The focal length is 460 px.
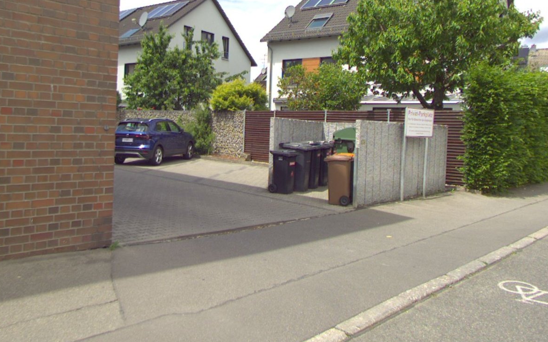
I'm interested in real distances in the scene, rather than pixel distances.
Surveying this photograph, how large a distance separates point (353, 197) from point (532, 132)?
6.17 metres

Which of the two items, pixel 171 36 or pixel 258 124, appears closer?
pixel 258 124

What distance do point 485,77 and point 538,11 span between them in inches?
156

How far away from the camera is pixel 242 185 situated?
35.7 feet

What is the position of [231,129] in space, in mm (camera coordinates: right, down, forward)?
(-1658, -1552, 17977)

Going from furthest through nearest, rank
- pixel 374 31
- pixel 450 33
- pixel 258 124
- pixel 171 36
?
pixel 171 36
pixel 258 124
pixel 374 31
pixel 450 33

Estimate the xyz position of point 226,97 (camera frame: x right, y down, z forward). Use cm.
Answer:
(-190, -285, 1823)

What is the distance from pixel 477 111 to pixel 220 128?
9.54m

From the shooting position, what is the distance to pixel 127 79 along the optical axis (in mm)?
24663

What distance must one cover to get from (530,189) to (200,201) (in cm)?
895

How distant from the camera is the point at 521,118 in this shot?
11906mm

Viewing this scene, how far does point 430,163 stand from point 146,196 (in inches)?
258

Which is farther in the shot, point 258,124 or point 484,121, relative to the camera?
point 258,124

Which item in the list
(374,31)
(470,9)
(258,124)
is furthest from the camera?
(258,124)

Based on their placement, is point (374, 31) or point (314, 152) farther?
point (374, 31)

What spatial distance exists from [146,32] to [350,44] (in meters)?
18.7

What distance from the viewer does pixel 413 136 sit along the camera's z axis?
10551 mm

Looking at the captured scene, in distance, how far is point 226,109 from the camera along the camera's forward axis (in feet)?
59.4

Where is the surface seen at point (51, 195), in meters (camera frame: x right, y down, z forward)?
(-2.32, 0.26, 4.59)

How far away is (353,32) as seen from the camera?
1488cm

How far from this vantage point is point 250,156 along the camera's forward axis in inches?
671

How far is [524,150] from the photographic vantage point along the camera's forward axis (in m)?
12.8

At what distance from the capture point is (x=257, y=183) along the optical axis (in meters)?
11.4
